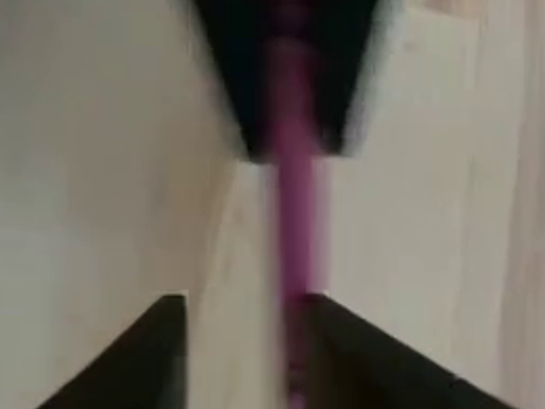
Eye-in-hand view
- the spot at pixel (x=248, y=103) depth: 0.104m
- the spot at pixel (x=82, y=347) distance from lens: 0.205m
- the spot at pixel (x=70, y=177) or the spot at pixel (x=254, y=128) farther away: The spot at pixel (x=70, y=177)
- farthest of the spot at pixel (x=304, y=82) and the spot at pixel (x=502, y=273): The spot at pixel (x=502, y=273)
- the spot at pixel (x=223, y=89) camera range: 0.103m
